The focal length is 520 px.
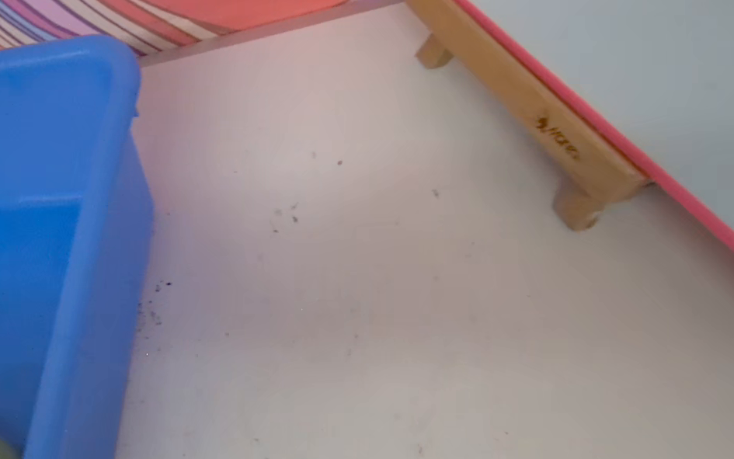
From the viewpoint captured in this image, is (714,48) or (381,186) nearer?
(714,48)

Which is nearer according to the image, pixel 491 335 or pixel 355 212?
pixel 491 335

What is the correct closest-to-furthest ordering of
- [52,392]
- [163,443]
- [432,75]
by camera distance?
[52,392] → [163,443] → [432,75]

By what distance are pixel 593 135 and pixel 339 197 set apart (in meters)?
0.151

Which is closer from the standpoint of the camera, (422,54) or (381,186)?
(381,186)

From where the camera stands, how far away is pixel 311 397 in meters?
0.332

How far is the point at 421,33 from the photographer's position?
0.483 m

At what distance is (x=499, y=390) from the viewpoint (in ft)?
1.112

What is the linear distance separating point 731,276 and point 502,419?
0.149m

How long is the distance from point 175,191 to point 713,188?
32.6 centimetres

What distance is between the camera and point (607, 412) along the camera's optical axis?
336 millimetres

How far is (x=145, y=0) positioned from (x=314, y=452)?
410 mm

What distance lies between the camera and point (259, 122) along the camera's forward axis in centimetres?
44.5

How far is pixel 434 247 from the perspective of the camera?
38.6cm

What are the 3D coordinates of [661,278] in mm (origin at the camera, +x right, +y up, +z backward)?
(162, -32, -376)

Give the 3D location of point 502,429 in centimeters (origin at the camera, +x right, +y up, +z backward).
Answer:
(7.3, -10.9, -32.8)

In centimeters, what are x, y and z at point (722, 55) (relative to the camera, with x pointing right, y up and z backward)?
(15.3, 7.0, -31.9)

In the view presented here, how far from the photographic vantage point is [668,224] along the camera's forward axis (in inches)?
15.50

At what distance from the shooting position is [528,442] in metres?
0.325

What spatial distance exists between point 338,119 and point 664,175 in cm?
20.9

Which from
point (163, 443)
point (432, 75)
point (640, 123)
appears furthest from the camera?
point (432, 75)

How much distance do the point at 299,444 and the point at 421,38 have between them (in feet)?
1.051

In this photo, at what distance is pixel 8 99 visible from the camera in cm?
33.2
